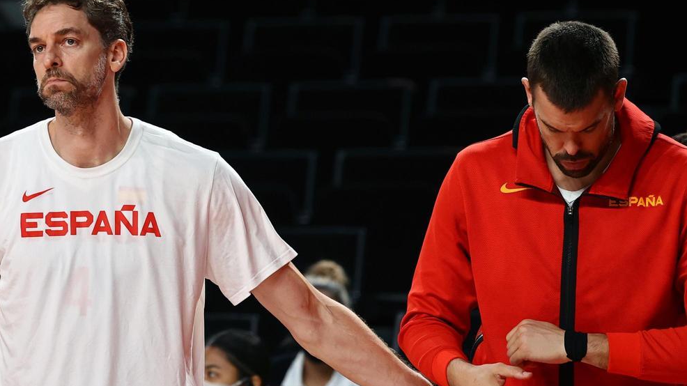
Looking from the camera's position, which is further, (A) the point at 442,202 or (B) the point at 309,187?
(B) the point at 309,187

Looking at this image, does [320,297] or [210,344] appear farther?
[210,344]

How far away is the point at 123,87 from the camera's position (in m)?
14.3

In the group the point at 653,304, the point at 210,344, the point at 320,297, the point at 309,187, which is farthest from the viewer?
the point at 309,187

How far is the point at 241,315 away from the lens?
9547 millimetres

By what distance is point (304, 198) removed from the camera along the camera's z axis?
1179cm

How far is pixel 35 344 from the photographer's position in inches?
179

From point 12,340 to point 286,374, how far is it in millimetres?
4263

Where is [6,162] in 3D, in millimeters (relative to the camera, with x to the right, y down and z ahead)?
(-771, -69, 4760)

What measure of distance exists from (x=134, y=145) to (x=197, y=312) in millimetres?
417

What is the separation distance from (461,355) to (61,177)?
98 centimetres

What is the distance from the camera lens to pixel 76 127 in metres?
4.79

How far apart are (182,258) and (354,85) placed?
8089 mm

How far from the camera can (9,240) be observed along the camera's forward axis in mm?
4592

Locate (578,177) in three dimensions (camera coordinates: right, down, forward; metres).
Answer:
(0.49, -0.03, 4.39)

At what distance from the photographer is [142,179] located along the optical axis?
473 cm

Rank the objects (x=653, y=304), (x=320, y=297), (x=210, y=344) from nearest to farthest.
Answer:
(x=653, y=304) → (x=320, y=297) → (x=210, y=344)

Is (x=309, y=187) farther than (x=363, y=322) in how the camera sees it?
Yes

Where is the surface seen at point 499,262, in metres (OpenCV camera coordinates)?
(0.34, 0.15, 4.57)

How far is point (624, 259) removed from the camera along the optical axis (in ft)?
14.4

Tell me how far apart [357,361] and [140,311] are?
74 centimetres

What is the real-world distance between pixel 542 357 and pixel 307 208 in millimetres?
7592

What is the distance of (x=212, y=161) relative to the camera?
4.88 m
